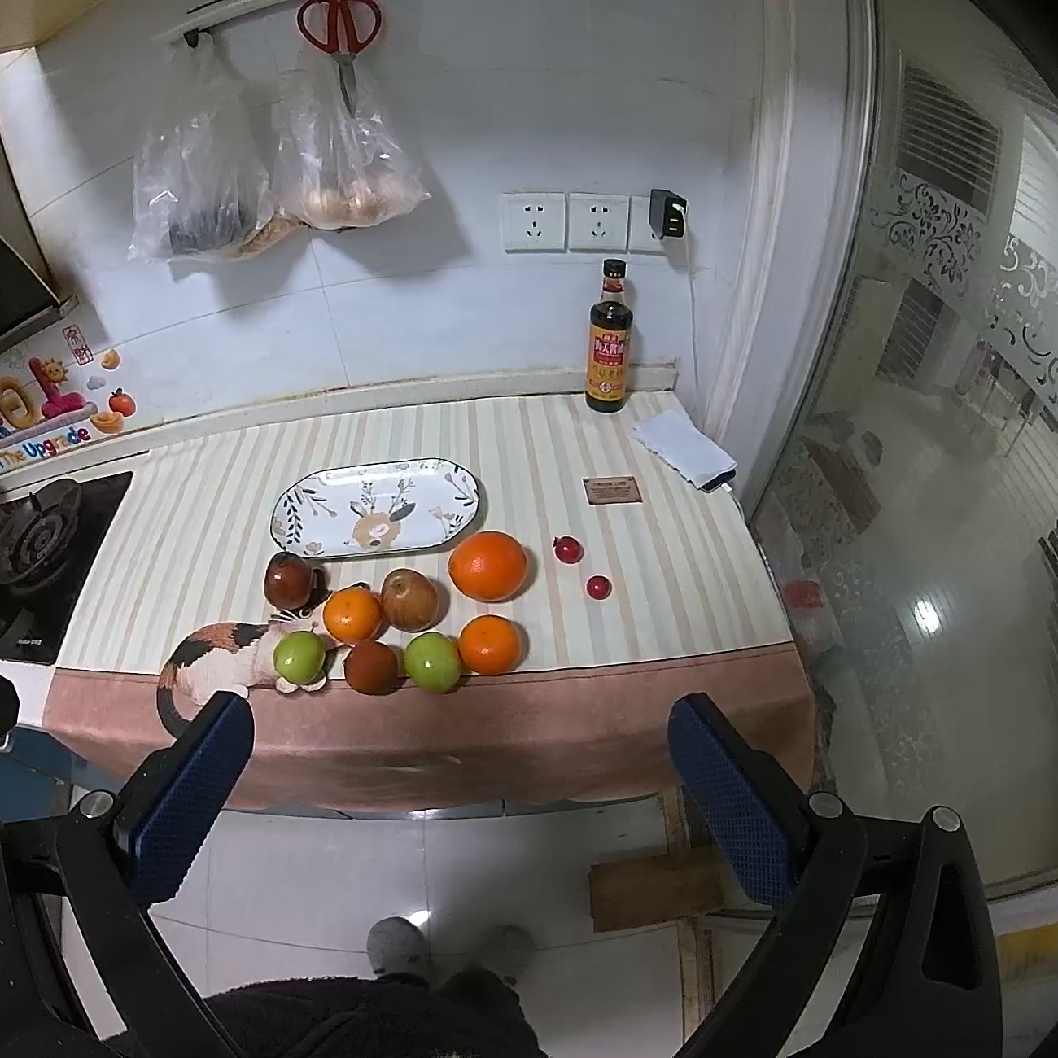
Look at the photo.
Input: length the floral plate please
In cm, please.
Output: 28.0 centimeters.
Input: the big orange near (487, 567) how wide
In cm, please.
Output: My estimate is 8.5 centimeters.
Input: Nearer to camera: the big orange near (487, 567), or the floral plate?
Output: The big orange, by the look of it.
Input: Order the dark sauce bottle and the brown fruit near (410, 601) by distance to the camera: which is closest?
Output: The brown fruit is the nearer one.
